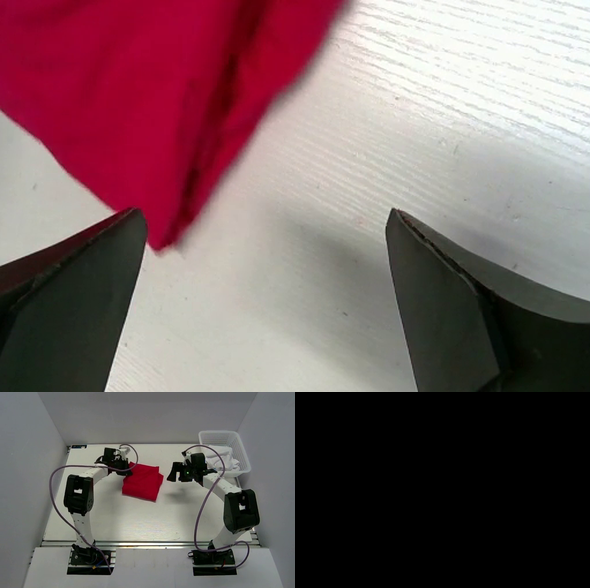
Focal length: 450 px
* **forward distance from the fingertips along the tool axis to the t-shirt at (123, 37):** 15 cm
* **the t-shirt at (123, 37) lateral side vs the fingertips:** left
